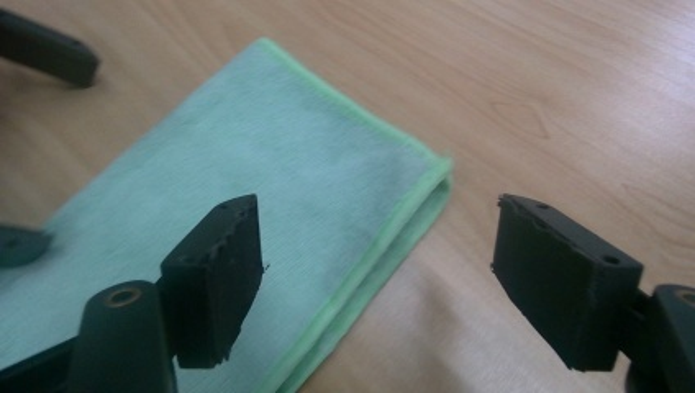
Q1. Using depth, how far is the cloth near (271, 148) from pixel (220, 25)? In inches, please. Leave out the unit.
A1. 3.7

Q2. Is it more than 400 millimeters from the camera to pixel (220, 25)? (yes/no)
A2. No

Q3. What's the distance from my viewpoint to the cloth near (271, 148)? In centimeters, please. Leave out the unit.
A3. 16.6

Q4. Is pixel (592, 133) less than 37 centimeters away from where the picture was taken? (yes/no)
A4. Yes

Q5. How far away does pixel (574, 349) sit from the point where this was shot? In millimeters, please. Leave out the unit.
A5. 71

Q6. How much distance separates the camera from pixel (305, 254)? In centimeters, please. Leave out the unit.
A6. 14.6

